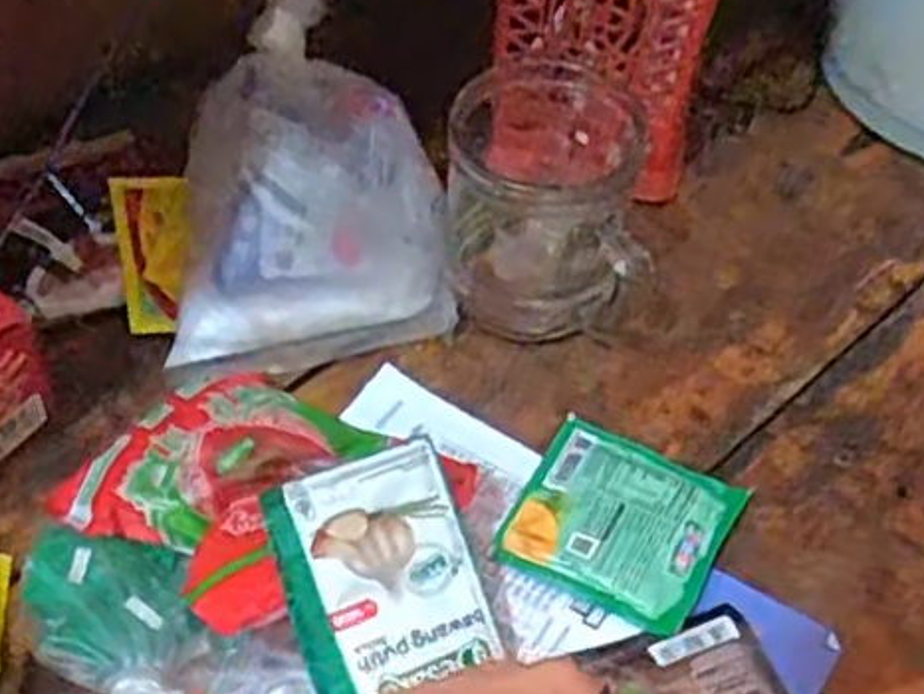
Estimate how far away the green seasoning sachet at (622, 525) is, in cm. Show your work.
Edge pixels: (528, 480), (712, 571)
Physical size ≈ 7.8 cm
Size in the image = √((712 - 528)² + (571 - 480)²) = 205 px
Focal length ≈ 1150 px
Distance from the camera = focal length · physical size / size in the image = 1150 · 7.8 / 205 = 43.8 cm
